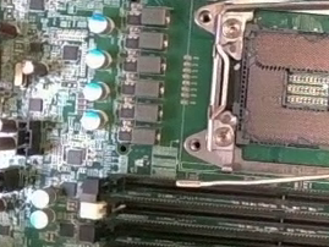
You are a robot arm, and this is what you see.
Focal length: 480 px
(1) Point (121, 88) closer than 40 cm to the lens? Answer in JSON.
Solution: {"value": true}
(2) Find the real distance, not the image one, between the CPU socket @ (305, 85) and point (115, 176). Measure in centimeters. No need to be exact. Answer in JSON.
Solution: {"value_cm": 9}
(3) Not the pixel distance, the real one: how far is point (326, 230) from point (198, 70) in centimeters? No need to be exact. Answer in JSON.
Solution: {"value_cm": 9}
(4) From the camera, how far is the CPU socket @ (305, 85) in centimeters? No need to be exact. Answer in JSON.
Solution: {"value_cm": 20}
